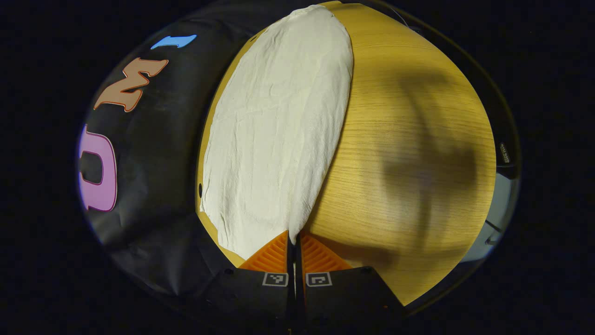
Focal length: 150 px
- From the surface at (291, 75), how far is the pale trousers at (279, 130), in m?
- 0.091 m
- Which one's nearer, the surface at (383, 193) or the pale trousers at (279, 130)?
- The surface at (383, 193)
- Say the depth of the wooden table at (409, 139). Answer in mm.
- 79 mm
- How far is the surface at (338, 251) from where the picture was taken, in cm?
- 11.2 cm
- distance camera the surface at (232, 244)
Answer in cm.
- 22.0 cm
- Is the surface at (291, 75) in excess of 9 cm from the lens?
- Yes
